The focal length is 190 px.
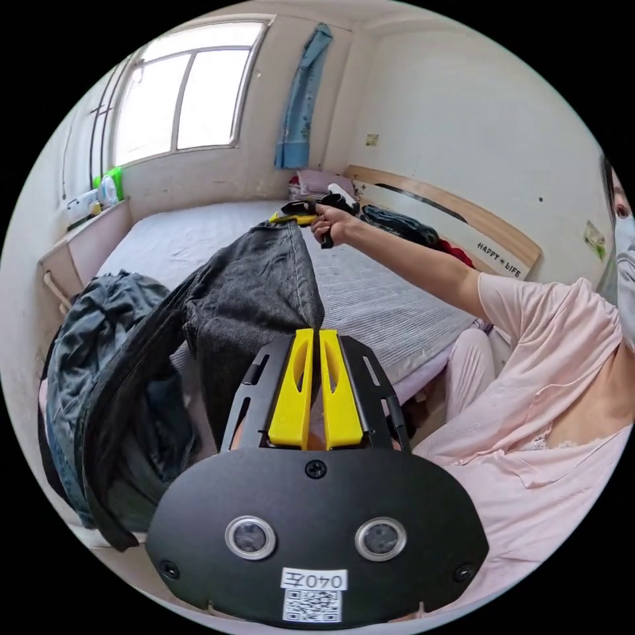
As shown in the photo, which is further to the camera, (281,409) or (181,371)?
(181,371)

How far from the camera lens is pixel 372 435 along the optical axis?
61 millimetres

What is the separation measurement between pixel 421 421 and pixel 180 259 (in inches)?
59.66

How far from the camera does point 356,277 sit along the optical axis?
0.892 m

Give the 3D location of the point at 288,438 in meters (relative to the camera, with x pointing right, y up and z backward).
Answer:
(-0.012, -0.042, -0.061)

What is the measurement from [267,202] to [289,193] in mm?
401

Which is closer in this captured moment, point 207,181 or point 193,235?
point 193,235

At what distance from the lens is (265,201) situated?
1879 millimetres

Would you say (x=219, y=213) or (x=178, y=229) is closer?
(x=178, y=229)

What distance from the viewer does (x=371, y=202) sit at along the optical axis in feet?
5.886

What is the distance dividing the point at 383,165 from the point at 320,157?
0.827 metres

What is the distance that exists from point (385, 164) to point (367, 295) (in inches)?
74.29

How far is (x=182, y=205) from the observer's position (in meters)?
1.464

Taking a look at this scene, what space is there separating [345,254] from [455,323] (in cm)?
72.1

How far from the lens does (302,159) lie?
165.6 cm

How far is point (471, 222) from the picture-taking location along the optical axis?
1052 mm

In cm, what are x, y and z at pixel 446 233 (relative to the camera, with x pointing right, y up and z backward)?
(108.5, 78.5, -127.3)

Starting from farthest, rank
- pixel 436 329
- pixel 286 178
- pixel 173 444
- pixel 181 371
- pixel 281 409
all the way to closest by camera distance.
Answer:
pixel 286 178, pixel 436 329, pixel 181 371, pixel 173 444, pixel 281 409

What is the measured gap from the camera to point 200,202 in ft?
5.113

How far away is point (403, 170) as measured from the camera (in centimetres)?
140.1

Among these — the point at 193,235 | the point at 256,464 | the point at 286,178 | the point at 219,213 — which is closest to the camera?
the point at 256,464

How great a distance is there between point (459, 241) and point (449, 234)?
10.9cm

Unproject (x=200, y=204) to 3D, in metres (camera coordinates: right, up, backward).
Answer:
(-1.335, 1.342, -1.580)
